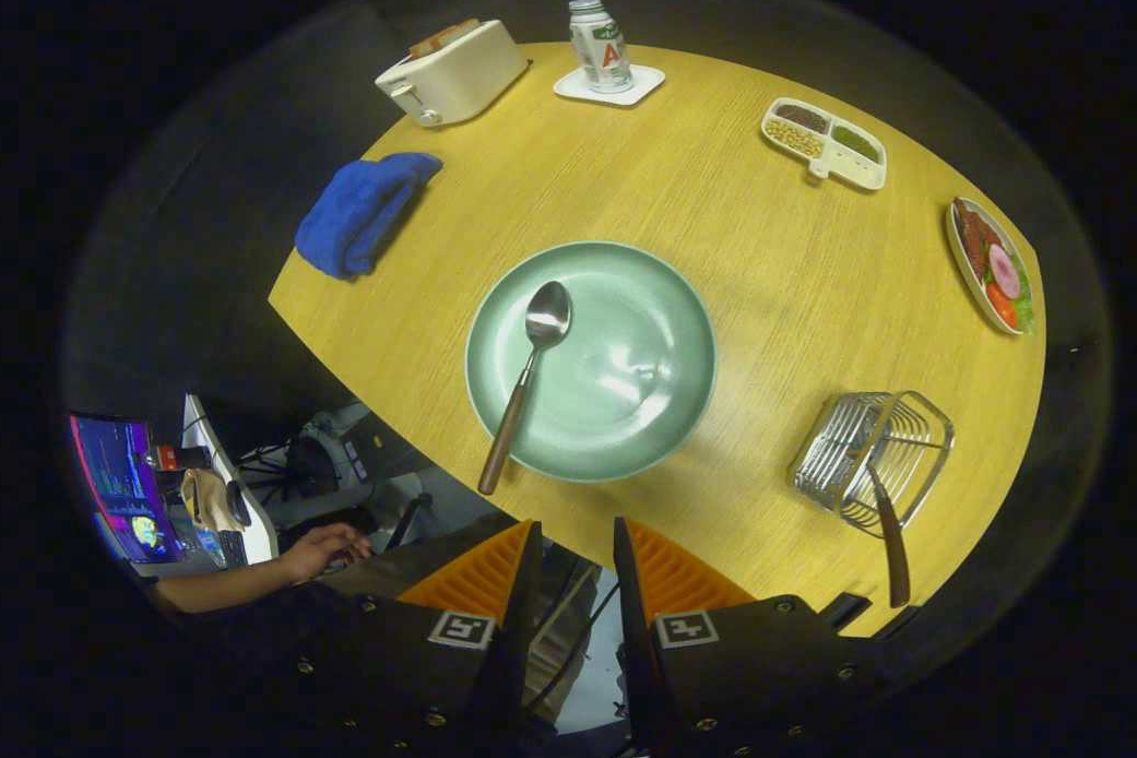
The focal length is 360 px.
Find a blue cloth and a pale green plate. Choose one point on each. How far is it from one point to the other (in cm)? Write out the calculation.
Blue cloth: at (359, 214), depth ≈ 28.7 cm
Pale green plate: at (643, 415), depth ≈ 28.3 cm
Gap in the image plane ≈ 37.7 cm
Depth gap = 28.7 − 28.3 = 0.4 cm
Straight-line distance = √(gap in the image plane² + depth gap²) = √(37.7² + 0.4²) = 37.7 cm
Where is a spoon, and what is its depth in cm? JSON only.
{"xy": [525, 377], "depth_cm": 29.0}
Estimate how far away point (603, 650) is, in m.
0.99
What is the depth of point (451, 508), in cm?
112.9
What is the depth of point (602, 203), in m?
0.31
